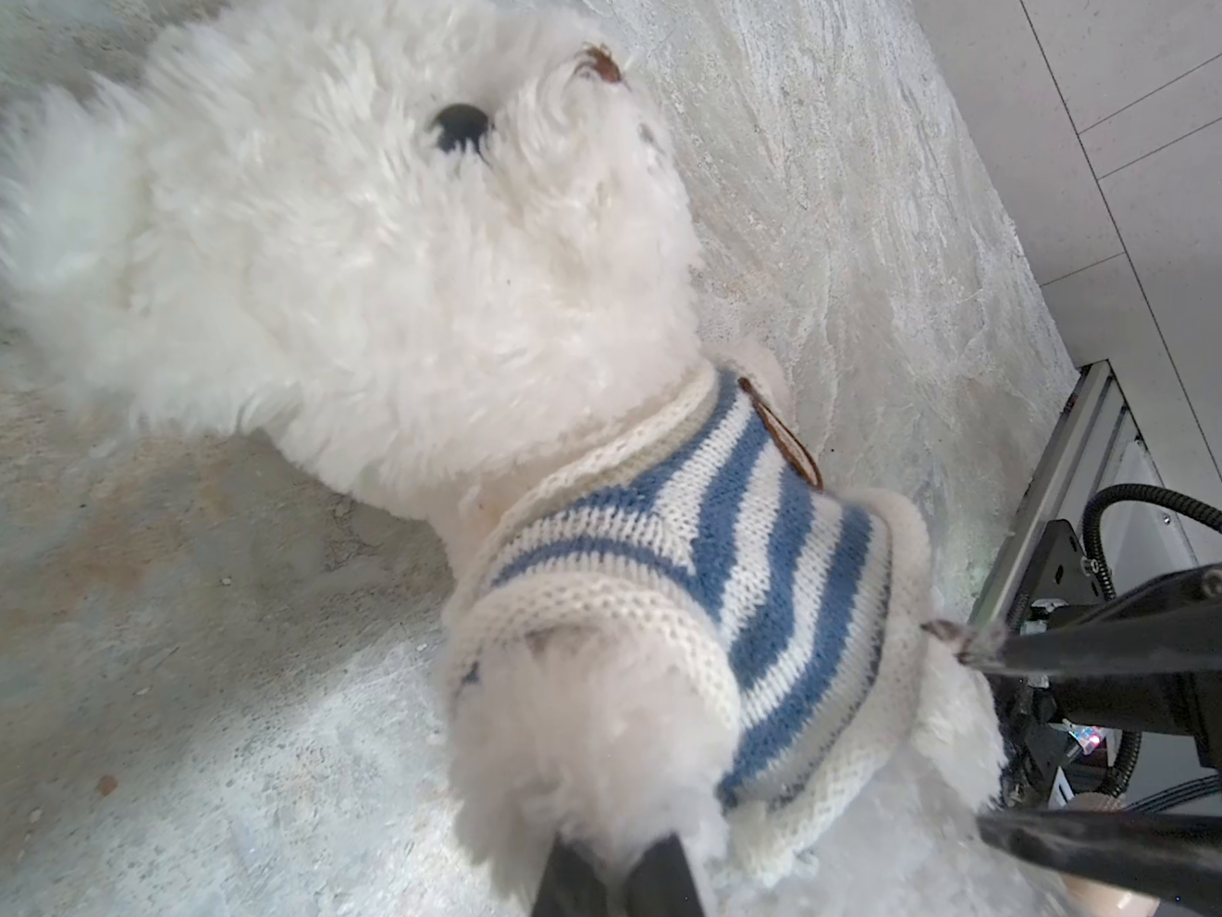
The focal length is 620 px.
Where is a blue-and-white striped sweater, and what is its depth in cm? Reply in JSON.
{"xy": [715, 526], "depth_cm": 12.6}
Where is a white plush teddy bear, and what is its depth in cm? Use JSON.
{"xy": [358, 244], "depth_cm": 11.1}
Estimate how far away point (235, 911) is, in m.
0.148
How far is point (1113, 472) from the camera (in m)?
0.516
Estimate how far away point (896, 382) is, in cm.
35.9
